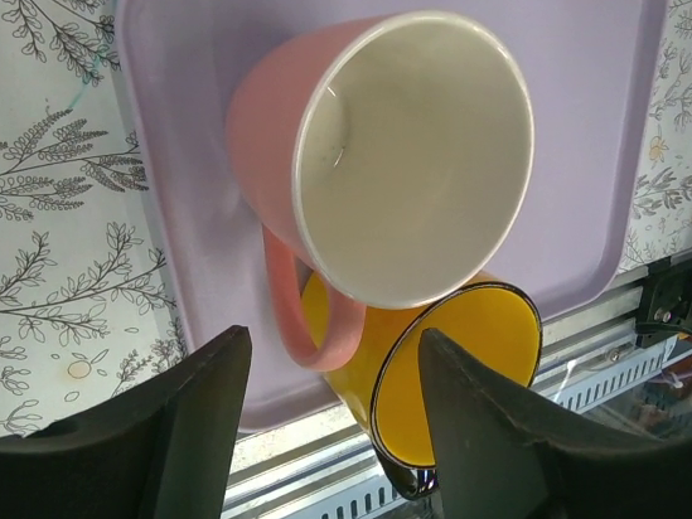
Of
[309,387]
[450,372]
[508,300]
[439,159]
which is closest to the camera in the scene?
[450,372]

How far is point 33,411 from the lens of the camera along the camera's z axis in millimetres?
210

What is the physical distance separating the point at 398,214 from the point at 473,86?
52 mm

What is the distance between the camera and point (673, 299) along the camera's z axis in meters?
0.420

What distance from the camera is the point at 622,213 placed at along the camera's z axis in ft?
1.134

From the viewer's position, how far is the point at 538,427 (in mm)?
75

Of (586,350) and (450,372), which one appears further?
(586,350)

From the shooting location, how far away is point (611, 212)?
1.140ft

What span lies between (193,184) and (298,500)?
0.683ft

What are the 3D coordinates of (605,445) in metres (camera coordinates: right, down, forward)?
(0.034, 0.024, 0.063)

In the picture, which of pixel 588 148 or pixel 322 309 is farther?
pixel 588 148

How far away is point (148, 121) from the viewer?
0.192 m

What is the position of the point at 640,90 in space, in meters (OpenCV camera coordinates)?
(0.189, -0.109, 0.315)

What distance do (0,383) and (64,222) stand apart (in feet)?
0.244

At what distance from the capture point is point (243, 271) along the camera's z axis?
0.764ft

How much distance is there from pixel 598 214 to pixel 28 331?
34.5 centimetres

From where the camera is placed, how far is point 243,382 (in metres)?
0.141

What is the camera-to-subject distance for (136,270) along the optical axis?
0.695 ft

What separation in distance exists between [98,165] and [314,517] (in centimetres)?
25.0

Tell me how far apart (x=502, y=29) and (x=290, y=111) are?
18.7 centimetres

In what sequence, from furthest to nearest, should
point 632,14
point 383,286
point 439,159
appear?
point 632,14 > point 439,159 > point 383,286

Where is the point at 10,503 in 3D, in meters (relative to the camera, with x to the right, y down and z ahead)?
(-0.033, 0.024, 0.047)
